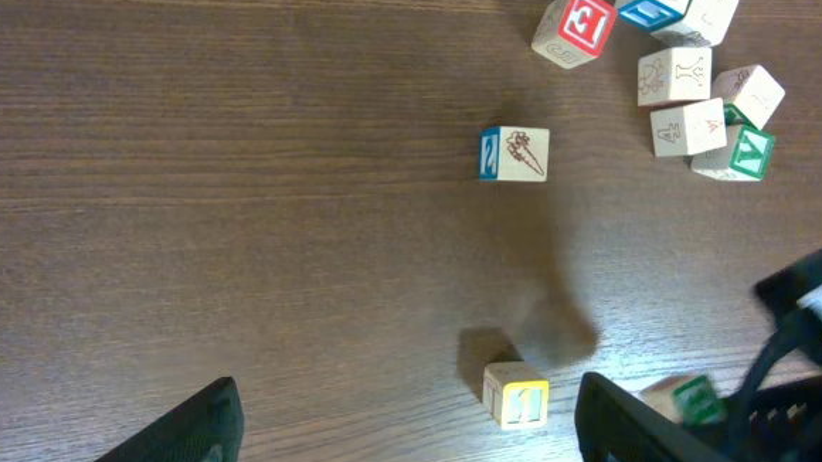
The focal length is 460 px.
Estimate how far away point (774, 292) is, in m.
0.18
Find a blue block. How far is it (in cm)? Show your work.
Position in the image: (491, 135)
Endpoints: (489, 128), (489, 179)
Size in pixels = 179 - 128 = 51 px
Physical size ≈ 2.9 cm
Distance = focal length × physical size / size in pixels = 460 × 2.9 / 51 = 26.2 cm
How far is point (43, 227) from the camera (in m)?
0.24
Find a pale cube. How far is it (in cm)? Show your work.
Position in the image: (673, 71)
Endpoints: (673, 49), (675, 101)
Size in pixels = √((675 - 673)² + (101 - 49)²) = 52 px
Physical size ≈ 3.1 cm
Distance = focal length × physical size / size in pixels = 460 × 3.1 / 52 = 27.4 cm
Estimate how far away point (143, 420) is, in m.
0.26
